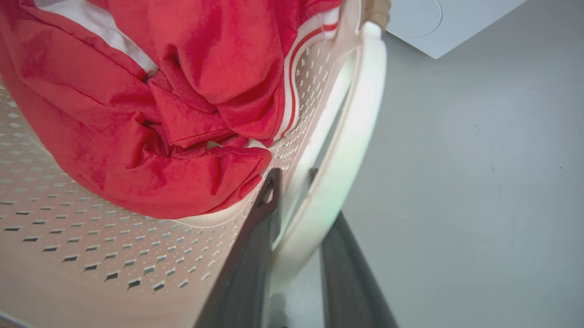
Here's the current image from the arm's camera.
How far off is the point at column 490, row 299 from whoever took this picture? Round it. Around 33 cm.
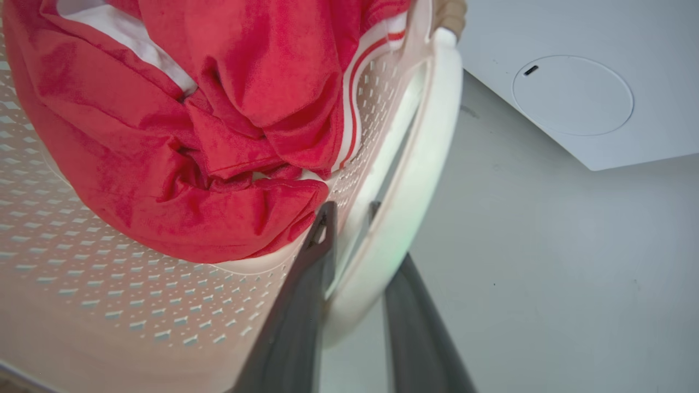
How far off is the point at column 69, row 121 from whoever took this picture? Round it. Around 19 cm.
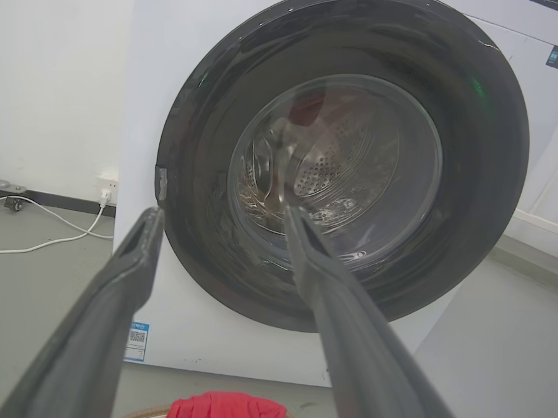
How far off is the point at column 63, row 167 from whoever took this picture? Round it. Around 98 cm.
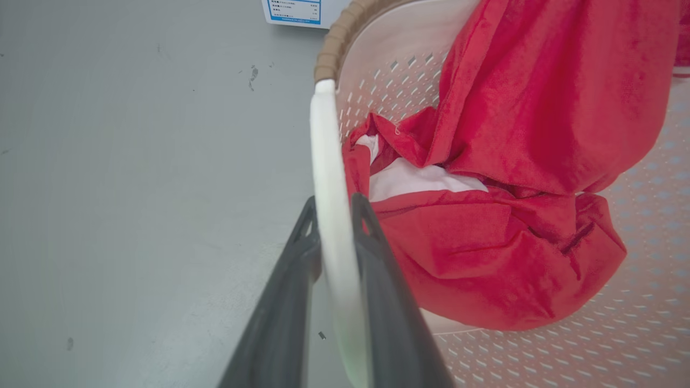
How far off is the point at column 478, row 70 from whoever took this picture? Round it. Around 17 cm.
